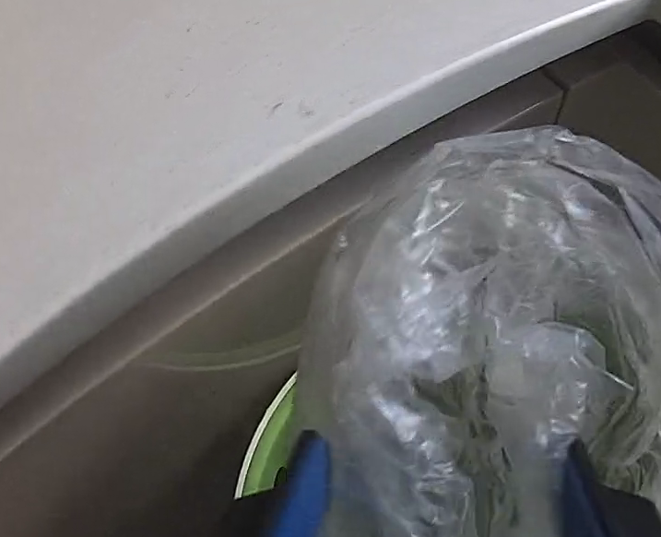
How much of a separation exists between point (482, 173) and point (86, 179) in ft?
0.36

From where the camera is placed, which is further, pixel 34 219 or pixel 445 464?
pixel 34 219

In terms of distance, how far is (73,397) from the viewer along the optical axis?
0.606 feet

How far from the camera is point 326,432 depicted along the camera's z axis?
0.376 ft

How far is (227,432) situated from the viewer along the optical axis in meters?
0.30

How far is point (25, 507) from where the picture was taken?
0.698ft

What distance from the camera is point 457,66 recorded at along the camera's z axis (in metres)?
0.16

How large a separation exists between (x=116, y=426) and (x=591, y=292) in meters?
0.19

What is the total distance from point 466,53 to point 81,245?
0.402ft

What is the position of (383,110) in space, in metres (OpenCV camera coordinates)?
(0.014, -0.044, 0.154)

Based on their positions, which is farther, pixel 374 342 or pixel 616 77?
pixel 616 77

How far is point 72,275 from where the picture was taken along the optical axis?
139 millimetres

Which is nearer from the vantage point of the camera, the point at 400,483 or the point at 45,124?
the point at 400,483

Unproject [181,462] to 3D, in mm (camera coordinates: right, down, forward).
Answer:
(-84, 102, 288)

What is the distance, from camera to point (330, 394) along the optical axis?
0.375ft

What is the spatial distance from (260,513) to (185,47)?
0.15m

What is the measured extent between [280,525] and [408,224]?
6.6 cm

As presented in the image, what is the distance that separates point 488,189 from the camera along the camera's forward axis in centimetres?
11.9

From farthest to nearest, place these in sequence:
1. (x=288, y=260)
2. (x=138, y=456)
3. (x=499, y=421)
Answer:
1. (x=138, y=456)
2. (x=288, y=260)
3. (x=499, y=421)

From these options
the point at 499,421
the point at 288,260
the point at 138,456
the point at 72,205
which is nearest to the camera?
the point at 499,421

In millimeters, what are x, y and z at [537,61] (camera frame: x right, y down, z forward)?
(66, -71, 172)

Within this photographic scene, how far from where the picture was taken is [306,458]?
0.354 ft

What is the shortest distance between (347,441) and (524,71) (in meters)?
0.13
